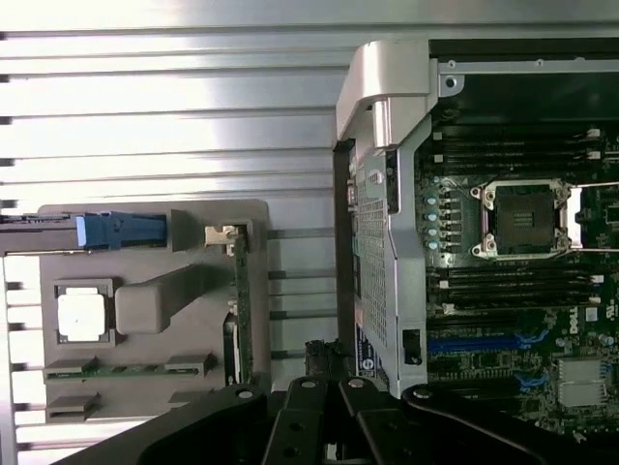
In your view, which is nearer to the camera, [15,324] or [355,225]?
[355,225]

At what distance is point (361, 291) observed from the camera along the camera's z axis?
32.4 cm

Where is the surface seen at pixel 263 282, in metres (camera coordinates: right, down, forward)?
(-0.044, 0.044, 0.371)

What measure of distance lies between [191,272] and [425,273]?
0.21m

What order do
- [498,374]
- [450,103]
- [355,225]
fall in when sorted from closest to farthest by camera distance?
1. [450,103]
2. [355,225]
3. [498,374]

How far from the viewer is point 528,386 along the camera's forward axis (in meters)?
0.36

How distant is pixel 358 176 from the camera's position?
0.31m

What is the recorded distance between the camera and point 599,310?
36.7cm

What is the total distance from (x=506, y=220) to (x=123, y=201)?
36.9cm

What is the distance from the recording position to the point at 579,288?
363mm

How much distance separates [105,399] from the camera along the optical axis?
1.201 ft

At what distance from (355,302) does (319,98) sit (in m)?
0.20

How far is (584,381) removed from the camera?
364 millimetres

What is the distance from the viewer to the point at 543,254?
0.36 meters

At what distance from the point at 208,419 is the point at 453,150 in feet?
1.08

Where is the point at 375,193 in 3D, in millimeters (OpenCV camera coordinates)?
(39, -25, 222)

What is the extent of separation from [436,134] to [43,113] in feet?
1.23

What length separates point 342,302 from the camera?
362 mm

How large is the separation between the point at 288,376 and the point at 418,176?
0.23 metres

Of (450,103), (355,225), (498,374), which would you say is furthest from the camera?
(498,374)

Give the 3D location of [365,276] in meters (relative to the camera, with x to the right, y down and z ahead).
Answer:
(0.045, 0.031, 0.302)

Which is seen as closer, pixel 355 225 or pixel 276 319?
pixel 355 225
